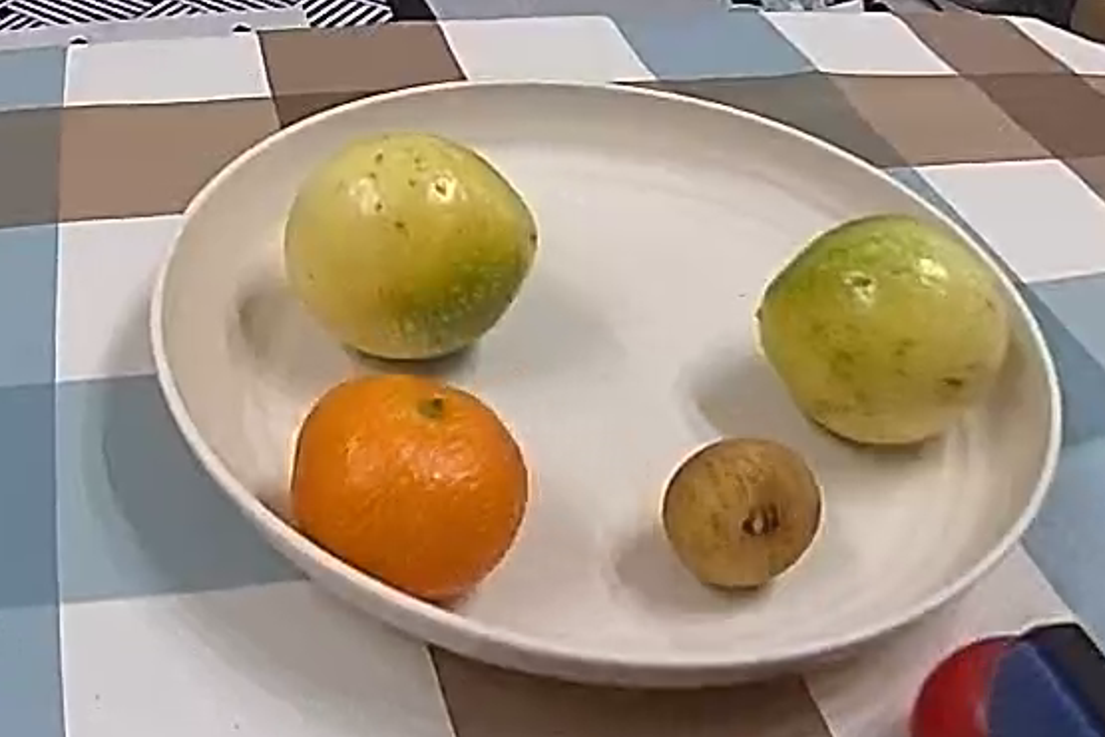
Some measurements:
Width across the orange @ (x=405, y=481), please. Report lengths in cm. 4.1
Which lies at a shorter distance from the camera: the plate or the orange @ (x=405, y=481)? orange
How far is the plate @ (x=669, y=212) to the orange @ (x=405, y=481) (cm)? 15.2
